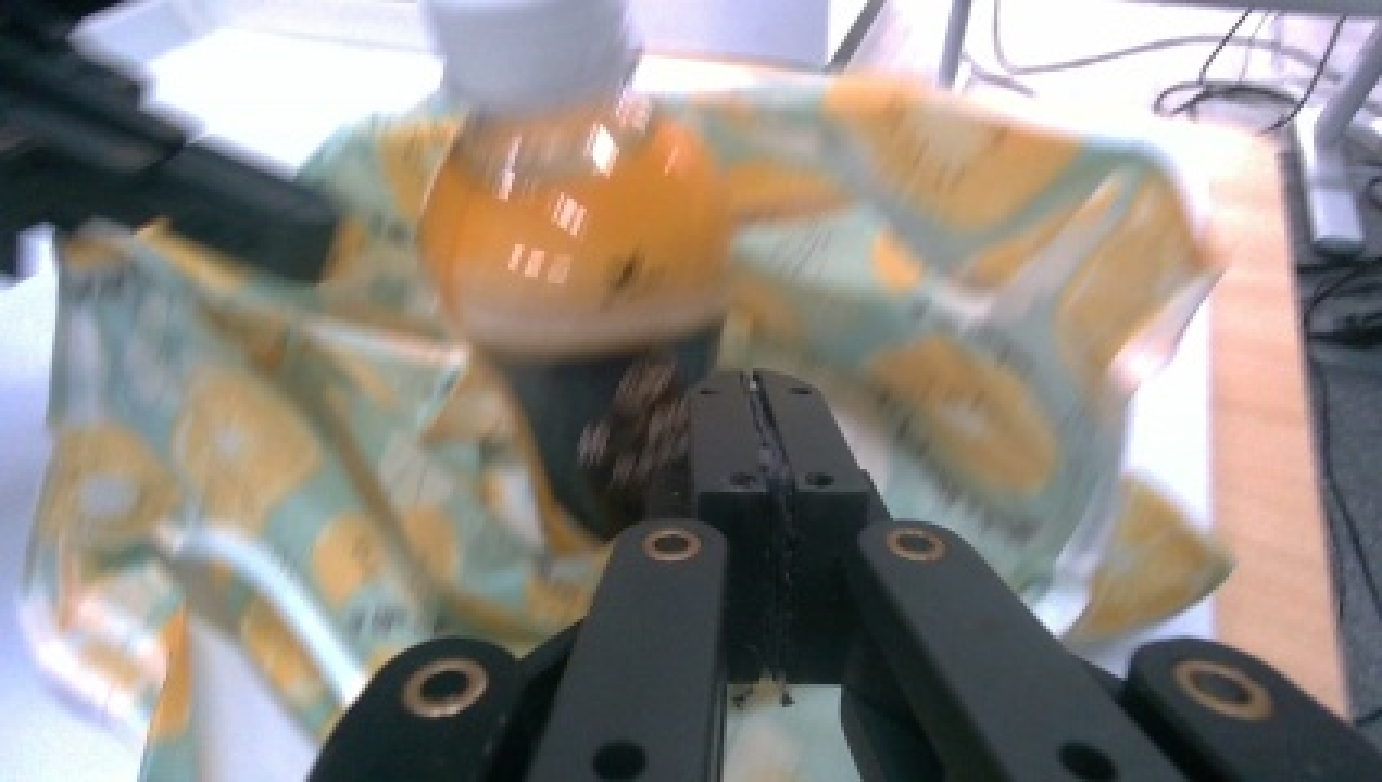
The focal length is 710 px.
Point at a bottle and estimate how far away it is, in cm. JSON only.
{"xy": [572, 229], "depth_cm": 11.5}
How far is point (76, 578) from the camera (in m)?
0.204
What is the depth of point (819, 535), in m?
0.079
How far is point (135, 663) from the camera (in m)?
0.194
